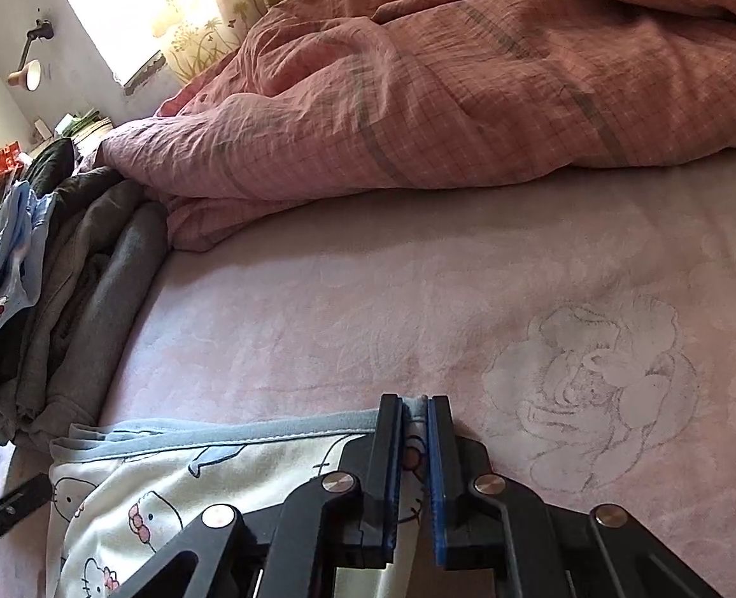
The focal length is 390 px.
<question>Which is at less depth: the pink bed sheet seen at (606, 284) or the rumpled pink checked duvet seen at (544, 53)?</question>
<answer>the pink bed sheet</answer>
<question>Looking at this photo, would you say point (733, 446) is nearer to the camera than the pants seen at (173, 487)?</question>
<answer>yes</answer>
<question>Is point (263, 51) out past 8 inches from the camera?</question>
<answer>yes</answer>
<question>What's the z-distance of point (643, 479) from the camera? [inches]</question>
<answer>3.0 inches</answer>
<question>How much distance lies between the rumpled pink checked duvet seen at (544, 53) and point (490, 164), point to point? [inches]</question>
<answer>2.9 inches</answer>
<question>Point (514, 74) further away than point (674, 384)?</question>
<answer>yes</answer>
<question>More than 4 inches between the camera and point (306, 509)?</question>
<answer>no</answer>
